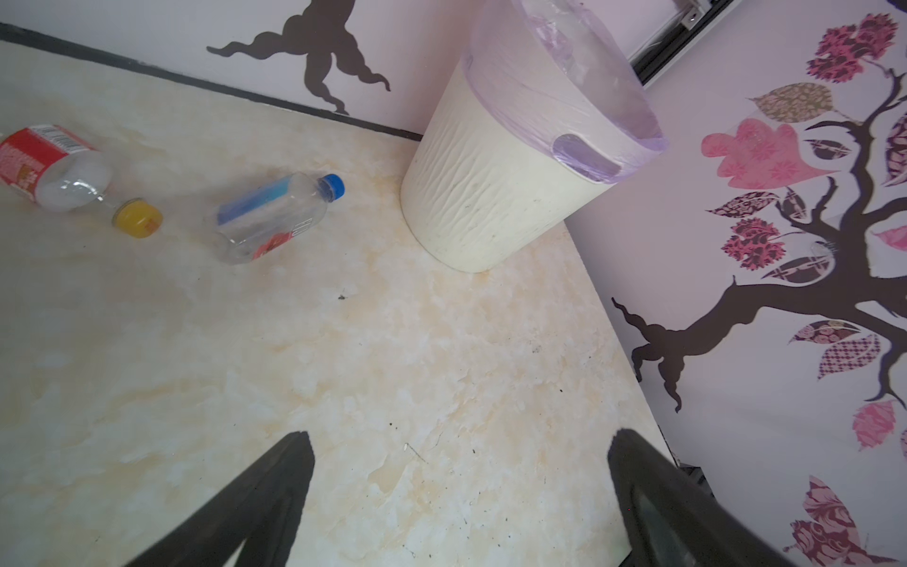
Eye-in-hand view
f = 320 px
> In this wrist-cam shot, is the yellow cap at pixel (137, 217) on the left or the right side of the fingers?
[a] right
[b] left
b
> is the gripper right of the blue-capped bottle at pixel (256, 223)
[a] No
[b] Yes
b
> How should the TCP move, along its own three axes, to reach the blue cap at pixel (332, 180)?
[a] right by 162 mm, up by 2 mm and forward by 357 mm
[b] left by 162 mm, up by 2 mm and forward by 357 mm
b
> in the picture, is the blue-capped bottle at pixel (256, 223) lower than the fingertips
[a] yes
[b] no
b
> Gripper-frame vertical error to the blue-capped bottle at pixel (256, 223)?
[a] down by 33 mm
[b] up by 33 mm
a
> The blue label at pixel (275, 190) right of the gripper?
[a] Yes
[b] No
b
